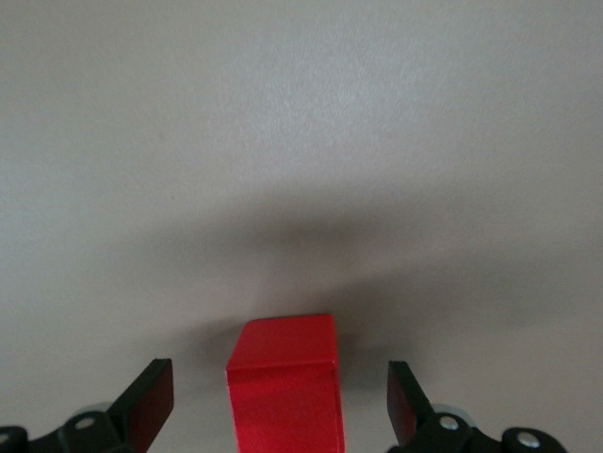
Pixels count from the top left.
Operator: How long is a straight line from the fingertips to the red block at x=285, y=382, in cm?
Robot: 1.8
